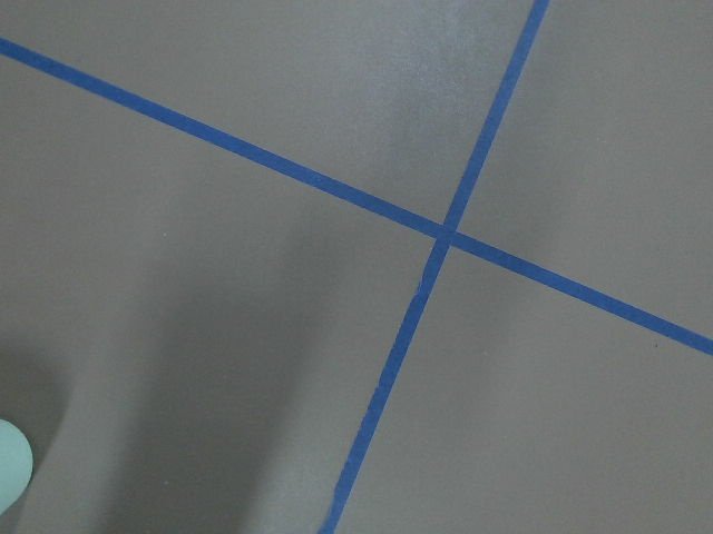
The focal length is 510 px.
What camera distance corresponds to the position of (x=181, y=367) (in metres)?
0.328

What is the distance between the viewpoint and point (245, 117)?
0.344 meters

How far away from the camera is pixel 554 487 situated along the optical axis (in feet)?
1.109

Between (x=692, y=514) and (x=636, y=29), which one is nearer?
(x=692, y=514)

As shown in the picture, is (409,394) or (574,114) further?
(574,114)

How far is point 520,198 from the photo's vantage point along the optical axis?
352 mm

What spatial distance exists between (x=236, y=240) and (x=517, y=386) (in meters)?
0.209

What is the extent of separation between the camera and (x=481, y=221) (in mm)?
349

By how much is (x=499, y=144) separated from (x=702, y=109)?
0.496ft

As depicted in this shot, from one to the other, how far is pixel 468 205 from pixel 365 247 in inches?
2.99

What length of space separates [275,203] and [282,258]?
3.7 centimetres

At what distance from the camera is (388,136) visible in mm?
349

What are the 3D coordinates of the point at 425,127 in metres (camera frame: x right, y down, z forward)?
(0.047, -0.094, 0.351)

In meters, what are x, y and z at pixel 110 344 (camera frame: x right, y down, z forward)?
(-0.156, 0.050, 0.326)

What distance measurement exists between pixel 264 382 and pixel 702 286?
12.06 inches

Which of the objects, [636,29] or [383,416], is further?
[636,29]

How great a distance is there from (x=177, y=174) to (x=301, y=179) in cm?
8.1

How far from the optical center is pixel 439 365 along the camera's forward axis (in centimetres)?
33.9

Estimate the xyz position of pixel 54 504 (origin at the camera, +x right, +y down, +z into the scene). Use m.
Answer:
(-0.186, 0.148, 0.315)

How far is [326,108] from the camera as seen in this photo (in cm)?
34.8

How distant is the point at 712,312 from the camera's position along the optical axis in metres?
0.355
